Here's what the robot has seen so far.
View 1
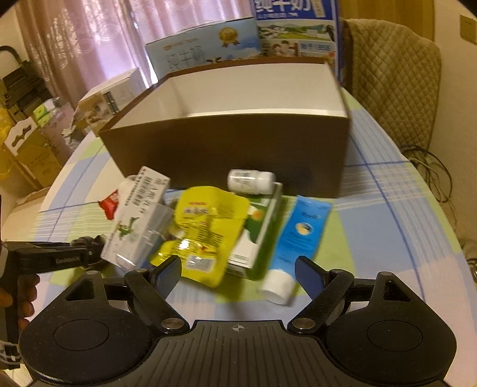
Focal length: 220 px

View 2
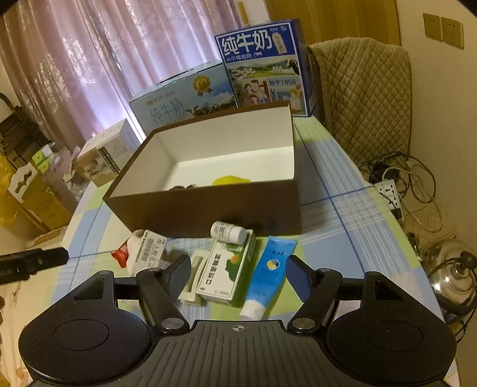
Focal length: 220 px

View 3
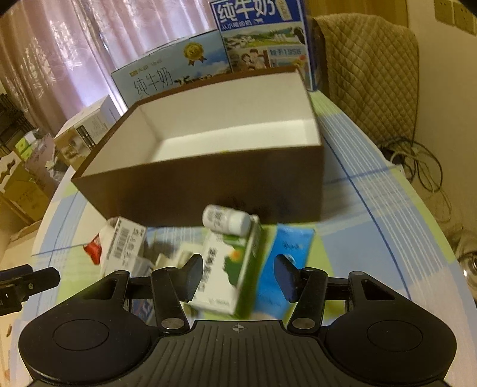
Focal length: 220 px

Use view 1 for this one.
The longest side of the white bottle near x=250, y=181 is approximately 5.2 centimetres.
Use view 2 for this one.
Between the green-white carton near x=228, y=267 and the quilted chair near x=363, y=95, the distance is 69.0 centimetres.
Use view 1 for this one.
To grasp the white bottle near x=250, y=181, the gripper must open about 2.7 centimetres.
